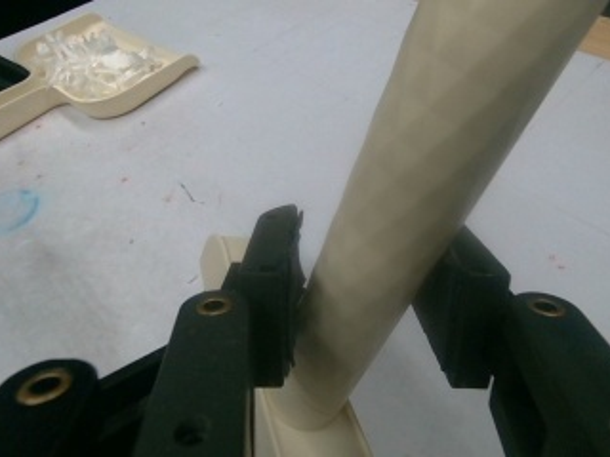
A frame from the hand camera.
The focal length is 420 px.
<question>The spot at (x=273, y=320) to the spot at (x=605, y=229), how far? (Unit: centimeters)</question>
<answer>roughly 21.3 cm</answer>
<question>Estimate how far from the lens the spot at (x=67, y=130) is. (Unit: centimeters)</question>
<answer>Its depth is about 34.3 cm.</answer>
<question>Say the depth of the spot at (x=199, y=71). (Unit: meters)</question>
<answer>The camera is 0.370 m from the spot at (x=199, y=71).</answer>
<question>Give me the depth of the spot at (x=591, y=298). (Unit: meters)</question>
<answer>Approximately 0.190 m.</answer>
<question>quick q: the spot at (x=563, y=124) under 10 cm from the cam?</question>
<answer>no</answer>
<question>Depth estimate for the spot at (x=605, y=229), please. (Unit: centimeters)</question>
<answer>The spot at (x=605, y=229) sits about 21.1 cm away.</answer>
